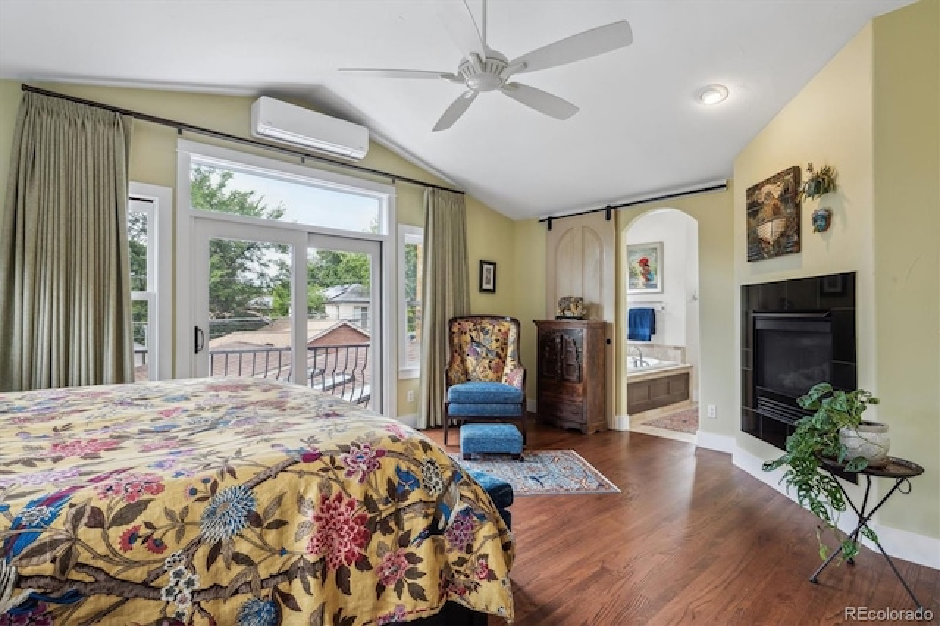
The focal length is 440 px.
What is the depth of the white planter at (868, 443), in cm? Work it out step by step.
Endpoints: (839, 441), (890, 441)
True size ≈ 20.6 cm
Apparent size = 890 - 839 = 51 px
Depth = focal length * true size / apparent size = 440 * 20.6 / 51 = 177.7 cm
